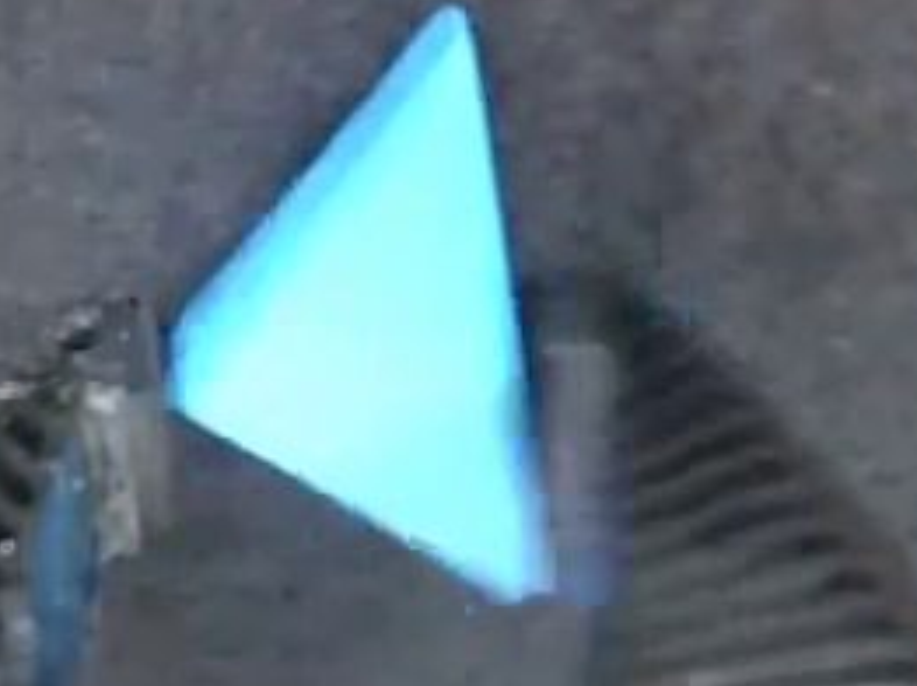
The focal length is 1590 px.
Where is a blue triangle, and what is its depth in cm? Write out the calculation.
Location: (348, 351)
Edges: (176, 341), (513, 298)
Apparent span = √((513 − 176)² + (341 − 298)²) = 340 px
True span ≈ 2.5 cm
Depth = focal length × true span ÷ apparent span = 1590 × 2.5 ÷ 340 = 11.7 cm
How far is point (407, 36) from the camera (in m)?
0.110
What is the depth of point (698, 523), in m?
0.098
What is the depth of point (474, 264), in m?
0.111
